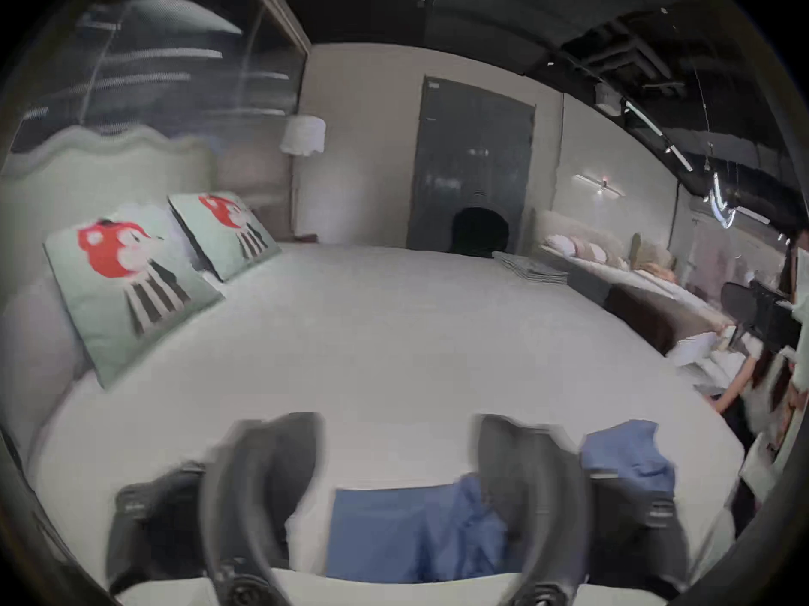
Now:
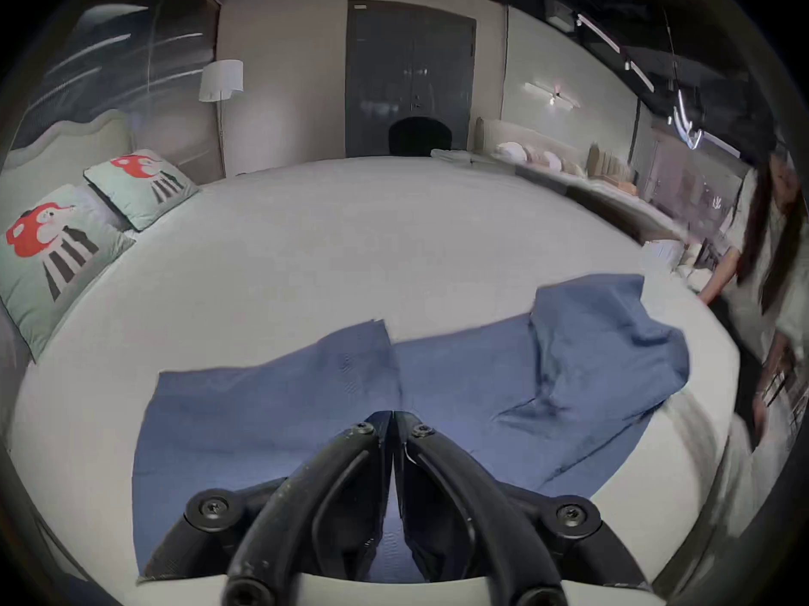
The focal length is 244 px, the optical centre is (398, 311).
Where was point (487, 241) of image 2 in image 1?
[548, 387]
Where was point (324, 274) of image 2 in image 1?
[442, 415]
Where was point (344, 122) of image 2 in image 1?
[409, 199]
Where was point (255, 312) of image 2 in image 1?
[397, 442]
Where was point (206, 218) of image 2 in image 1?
[303, 302]
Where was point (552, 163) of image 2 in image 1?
[598, 255]
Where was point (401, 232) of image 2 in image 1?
[489, 376]
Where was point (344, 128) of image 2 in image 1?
[409, 205]
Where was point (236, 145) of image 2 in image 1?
[306, 200]
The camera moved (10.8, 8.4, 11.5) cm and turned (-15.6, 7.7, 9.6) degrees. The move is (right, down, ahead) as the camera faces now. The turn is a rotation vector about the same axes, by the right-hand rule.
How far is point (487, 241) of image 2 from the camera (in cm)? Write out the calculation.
In image 1: (548, 387)
Lens distortion: too large to triangulate
Estimated depth ~ 32.1 cm
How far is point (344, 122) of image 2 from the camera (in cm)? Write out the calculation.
In image 1: (409, 199)
Lens distortion: too large to triangulate
Estimated depth ~ 200.7 cm
